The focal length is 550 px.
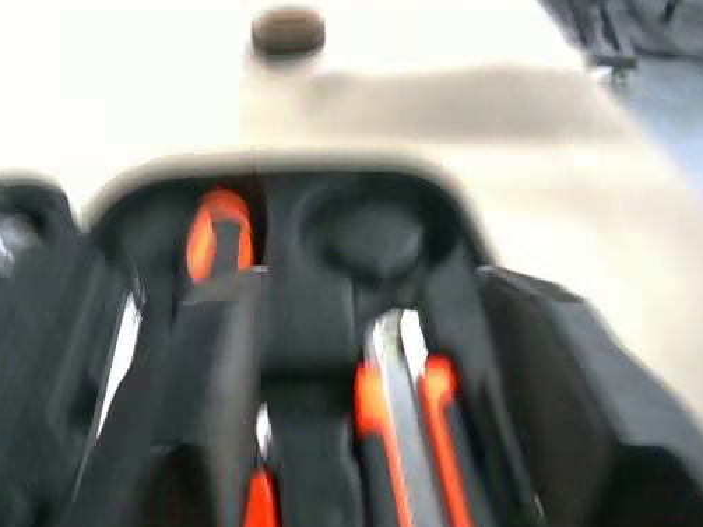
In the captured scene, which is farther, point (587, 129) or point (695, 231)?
point (587, 129)

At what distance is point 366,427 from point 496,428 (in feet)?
0.112

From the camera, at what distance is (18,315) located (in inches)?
6.55

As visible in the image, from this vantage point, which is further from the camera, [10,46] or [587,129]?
[10,46]

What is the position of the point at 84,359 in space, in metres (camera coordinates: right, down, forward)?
(-0.080, 0.029, 0.160)

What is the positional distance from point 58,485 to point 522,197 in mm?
207

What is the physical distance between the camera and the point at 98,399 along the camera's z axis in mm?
155

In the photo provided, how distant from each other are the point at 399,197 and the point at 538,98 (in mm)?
145

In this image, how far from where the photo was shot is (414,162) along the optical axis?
267mm

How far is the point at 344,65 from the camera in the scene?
1.113 feet

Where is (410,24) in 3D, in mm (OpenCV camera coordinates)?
(40, -166, 382)

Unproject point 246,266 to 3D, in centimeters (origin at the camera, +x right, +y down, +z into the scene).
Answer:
(-3.7, 0.1, 19.4)

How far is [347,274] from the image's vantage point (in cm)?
19.0

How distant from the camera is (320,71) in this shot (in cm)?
33.2

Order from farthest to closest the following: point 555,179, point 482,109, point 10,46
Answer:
1. point 10,46
2. point 482,109
3. point 555,179

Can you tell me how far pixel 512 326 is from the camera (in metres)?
0.091

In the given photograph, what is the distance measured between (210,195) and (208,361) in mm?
156

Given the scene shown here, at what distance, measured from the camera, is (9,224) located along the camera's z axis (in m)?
0.201

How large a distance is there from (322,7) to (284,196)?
25.1 cm

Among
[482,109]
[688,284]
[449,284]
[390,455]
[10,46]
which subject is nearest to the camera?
[390,455]

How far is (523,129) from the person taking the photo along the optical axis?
0.951 feet

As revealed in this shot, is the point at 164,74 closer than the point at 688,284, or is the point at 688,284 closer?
the point at 688,284

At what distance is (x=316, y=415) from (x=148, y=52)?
11.52 inches
